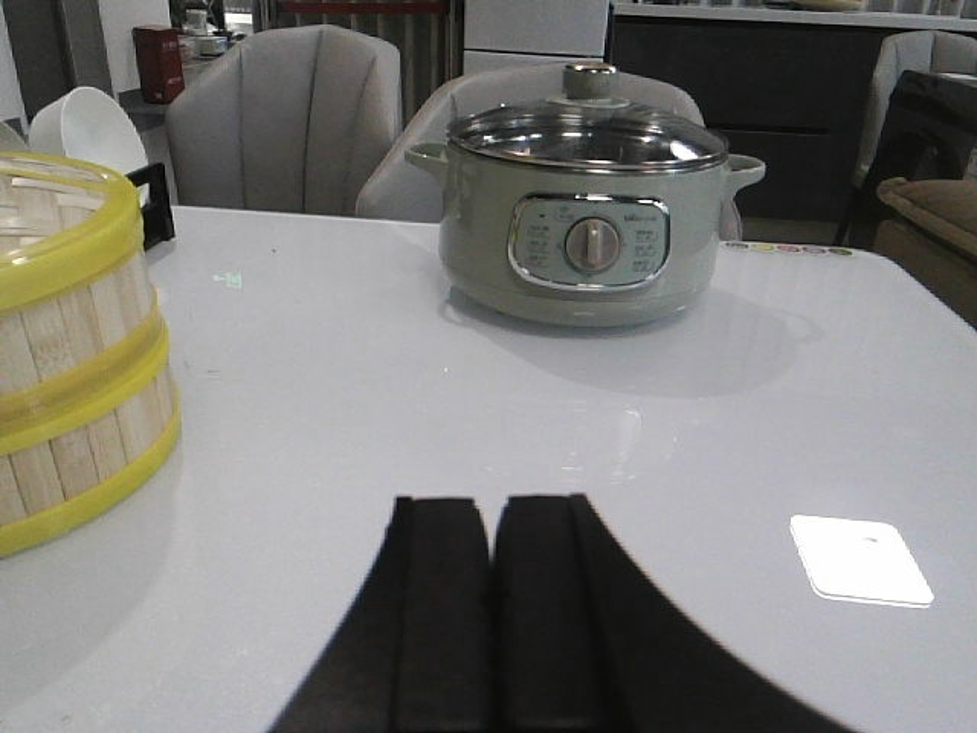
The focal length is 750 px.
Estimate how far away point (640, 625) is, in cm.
8.5
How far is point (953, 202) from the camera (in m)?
1.391
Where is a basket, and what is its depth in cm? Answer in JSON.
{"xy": [89, 411], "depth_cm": 37.5}
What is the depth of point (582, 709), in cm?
7.9
